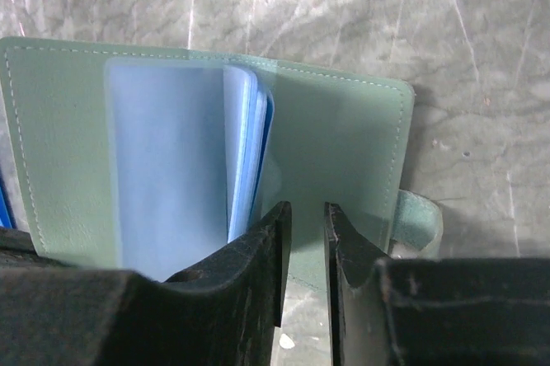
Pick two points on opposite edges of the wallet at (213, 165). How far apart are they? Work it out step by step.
True size ≈ 13.5 cm
Endpoints: (13, 144), (398, 185)
Apparent size = √((398 − 13)² + (185 − 144)²) = 387 px
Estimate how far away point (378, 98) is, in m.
0.132
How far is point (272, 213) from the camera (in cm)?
13.1
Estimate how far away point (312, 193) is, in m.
0.153
